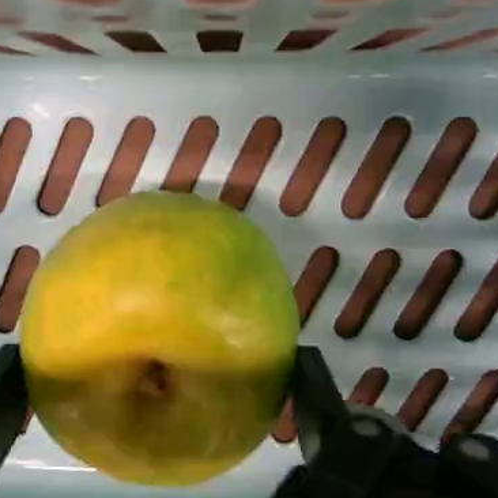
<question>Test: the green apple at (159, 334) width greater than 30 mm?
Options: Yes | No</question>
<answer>Yes</answer>
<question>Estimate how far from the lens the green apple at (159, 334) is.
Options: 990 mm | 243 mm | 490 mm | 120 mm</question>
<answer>120 mm</answer>
